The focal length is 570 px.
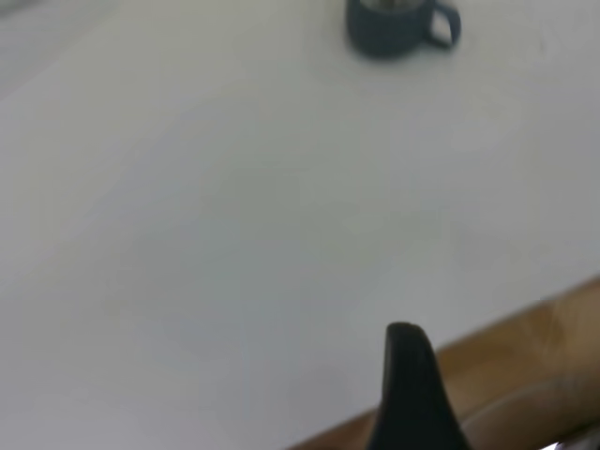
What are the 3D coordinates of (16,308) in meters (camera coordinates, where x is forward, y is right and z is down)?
(0.579, -0.289, 0.077)

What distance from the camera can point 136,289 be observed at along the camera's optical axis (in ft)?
1.874

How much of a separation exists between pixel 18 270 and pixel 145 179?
0.157 metres

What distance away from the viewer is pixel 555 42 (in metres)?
0.607

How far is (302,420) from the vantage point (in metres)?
0.515

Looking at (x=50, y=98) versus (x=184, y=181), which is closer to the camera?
(x=184, y=181)

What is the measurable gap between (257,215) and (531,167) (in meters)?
0.274

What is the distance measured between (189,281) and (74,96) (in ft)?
0.866

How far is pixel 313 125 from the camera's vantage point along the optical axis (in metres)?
0.609

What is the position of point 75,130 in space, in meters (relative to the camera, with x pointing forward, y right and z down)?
(0.638, -0.254, -0.112)

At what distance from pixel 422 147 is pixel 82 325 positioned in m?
0.382

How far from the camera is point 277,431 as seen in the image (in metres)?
0.514

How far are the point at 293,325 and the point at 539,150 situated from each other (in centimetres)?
29.6

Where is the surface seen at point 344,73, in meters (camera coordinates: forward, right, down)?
(0.625, 0.041, -0.172)

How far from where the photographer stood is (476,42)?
24.32 inches

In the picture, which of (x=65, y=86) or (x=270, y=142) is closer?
(x=270, y=142)

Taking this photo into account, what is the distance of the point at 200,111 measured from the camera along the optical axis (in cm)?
63.0

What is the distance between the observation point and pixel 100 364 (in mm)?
552

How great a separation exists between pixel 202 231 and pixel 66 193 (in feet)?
0.519

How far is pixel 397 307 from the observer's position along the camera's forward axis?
1.760 feet

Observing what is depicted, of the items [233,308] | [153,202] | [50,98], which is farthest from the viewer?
[50,98]

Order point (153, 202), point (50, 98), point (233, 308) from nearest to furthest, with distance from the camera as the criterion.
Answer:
point (233, 308) < point (153, 202) < point (50, 98)

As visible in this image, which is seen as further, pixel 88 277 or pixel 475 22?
pixel 475 22
